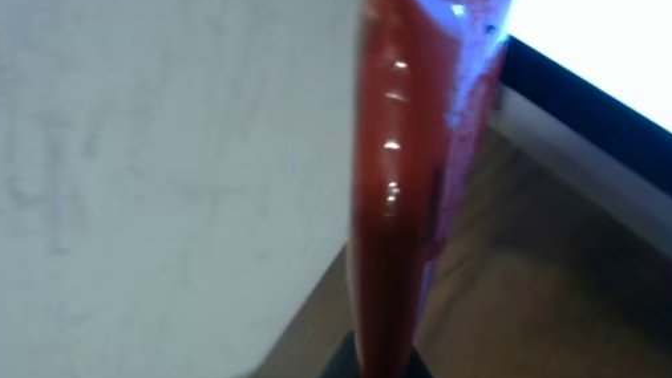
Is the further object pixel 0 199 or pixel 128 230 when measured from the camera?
pixel 128 230

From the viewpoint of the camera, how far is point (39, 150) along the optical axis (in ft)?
0.49

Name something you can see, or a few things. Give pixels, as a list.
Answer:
- red packet (400,189)

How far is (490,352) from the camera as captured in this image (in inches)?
6.36

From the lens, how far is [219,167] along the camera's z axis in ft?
0.59

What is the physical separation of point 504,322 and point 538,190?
52 millimetres

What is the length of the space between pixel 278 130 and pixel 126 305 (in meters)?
0.14

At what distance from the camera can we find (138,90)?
0.471 ft

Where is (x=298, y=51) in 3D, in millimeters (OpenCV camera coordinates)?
(-12, -47, 148)

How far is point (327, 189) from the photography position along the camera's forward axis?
0.697 feet

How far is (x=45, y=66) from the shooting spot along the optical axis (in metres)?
0.13

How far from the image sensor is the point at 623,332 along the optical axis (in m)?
0.12

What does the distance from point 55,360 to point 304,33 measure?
25.2 cm

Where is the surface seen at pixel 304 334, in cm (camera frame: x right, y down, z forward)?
(-2.2, 10.4, 30.5)

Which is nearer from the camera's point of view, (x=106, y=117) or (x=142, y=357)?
(x=106, y=117)

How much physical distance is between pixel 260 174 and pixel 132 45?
7.4cm

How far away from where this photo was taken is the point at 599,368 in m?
0.12

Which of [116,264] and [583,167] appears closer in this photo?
[583,167]
